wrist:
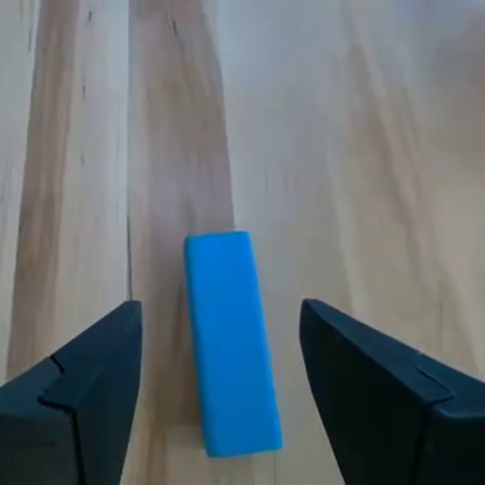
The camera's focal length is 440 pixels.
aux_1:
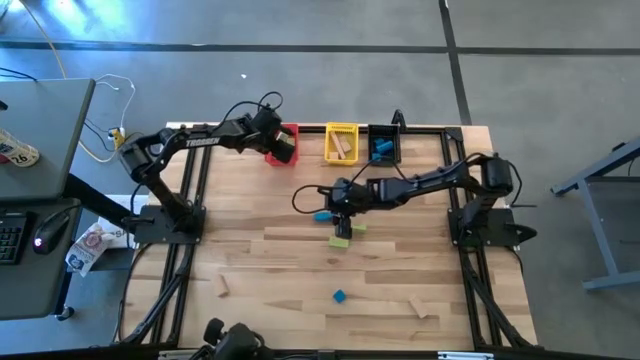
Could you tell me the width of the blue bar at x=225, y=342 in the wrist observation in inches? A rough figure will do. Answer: That'd be about 1in.
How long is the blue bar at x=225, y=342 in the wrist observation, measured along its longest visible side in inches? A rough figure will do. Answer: Approximately 3in.
